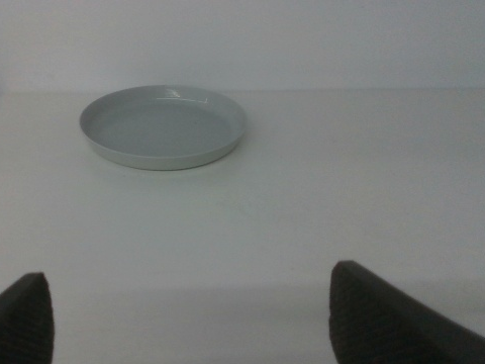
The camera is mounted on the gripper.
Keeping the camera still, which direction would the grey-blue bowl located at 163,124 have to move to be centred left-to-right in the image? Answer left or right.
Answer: right
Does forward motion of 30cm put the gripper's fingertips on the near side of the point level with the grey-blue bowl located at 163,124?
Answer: Yes
